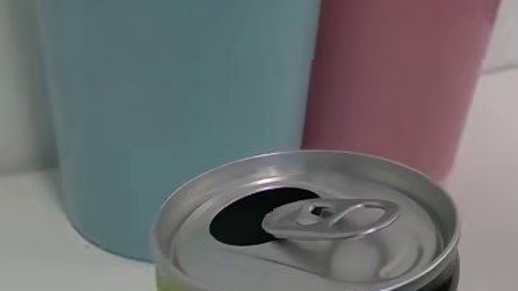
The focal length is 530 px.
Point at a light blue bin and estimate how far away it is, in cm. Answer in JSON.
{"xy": [176, 3], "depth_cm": 23.7}
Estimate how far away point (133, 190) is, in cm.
28.6
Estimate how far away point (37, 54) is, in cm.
34.6
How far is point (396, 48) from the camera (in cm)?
34.7
